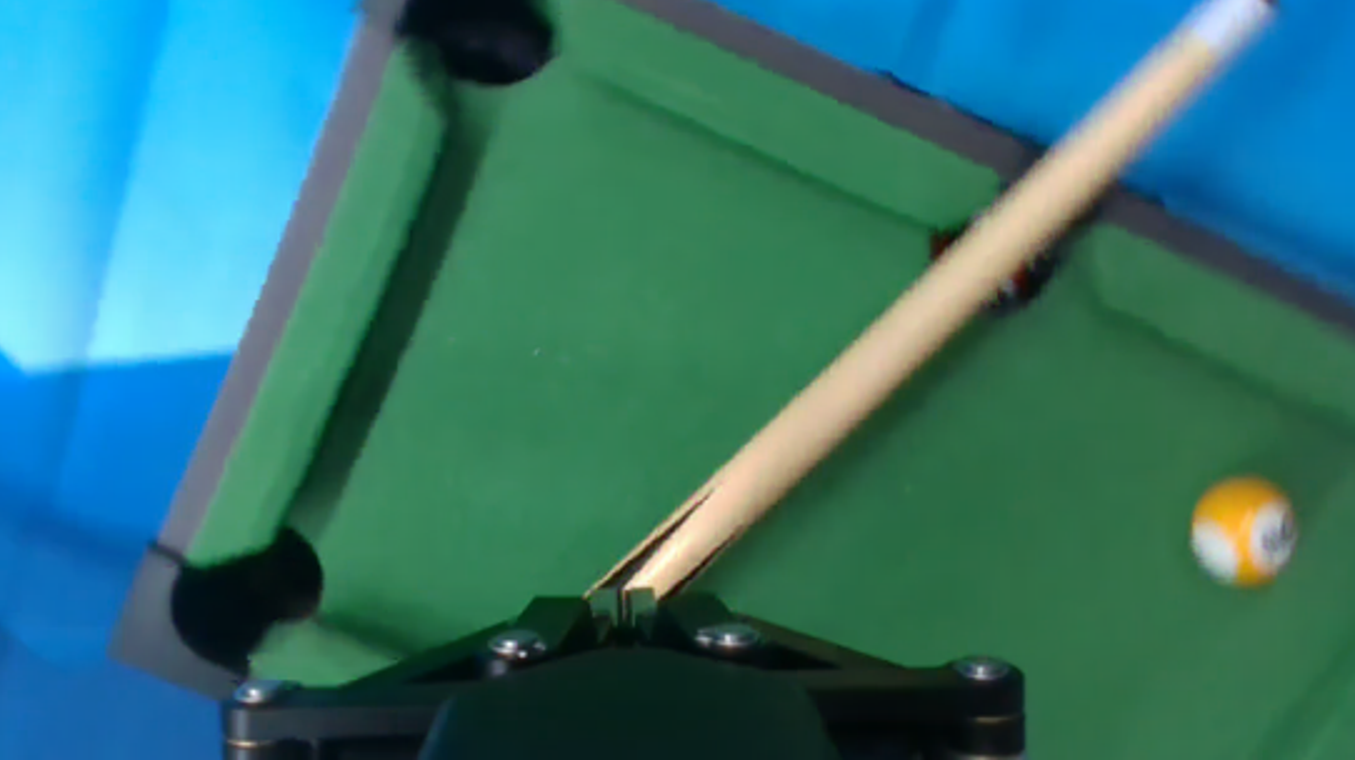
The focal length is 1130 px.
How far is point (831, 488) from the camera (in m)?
0.324
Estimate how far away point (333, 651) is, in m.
0.317
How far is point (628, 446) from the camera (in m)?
0.320
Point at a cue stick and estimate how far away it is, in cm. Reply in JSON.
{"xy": [1063, 186], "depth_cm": 26.9}
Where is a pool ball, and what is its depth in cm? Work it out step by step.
Position in the image: (1246, 533)
Endpoints: (1245, 478), (1245, 586)
Size in pixels = 586 - 478 = 108 px
Physical size ≈ 3.0 cm
Depth = focal length * physical size / size in pixels = 1130 * 3.0 / 108 = 31.4 cm
